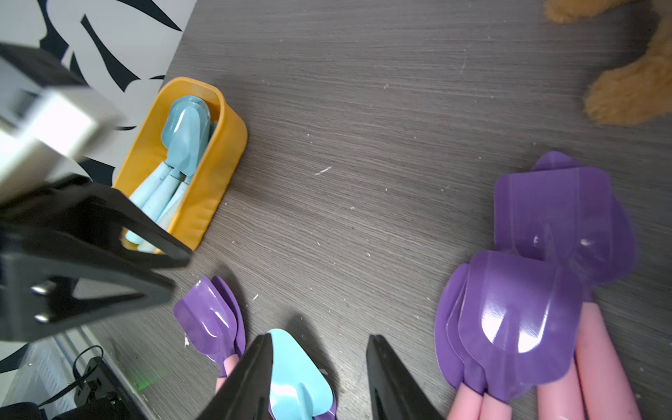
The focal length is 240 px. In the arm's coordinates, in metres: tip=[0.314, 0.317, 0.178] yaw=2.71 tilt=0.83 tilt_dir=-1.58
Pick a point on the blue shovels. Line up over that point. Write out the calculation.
Blue shovels: at (186, 127)
Going straight down, the gripper lands at: (391, 309)
Gap right in the image ~ -0.264 m
Gap up in the image ~ 0.224 m
Image right, in the arm's axes = (cos(yaw), sin(yaw)) = (cos(2.71), sin(2.71)) = (-0.908, 0.418)
Image up, in the arm's axes = (-sin(yaw), cos(yaw)) = (-0.418, -0.908)
Move = gap right * image right + gap up * image up = -0.264 * (-0.908, 0.418) + 0.224 * (-0.418, -0.908) = (0.146, -0.314) m
Goal = tip + move = (0.314, 0.317) + (0.146, -0.314) = (0.460, 0.003) m
Distance to move = sqrt(0.146**2 + (-0.314)**2) = 0.346 m
Already lined up (within 0.02 m)? 0.346 >= 0.02, so no
